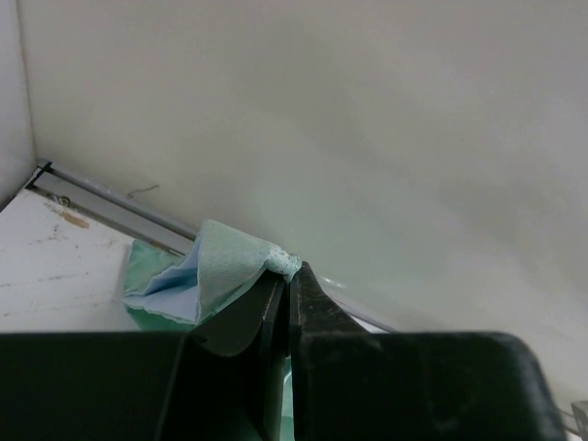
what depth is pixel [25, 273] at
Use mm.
359 millimetres
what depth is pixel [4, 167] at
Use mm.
384 millimetres
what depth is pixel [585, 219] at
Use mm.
328 millimetres
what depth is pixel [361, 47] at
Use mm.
260 millimetres
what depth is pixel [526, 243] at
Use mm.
365 millimetres
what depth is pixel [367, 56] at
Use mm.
264 millimetres
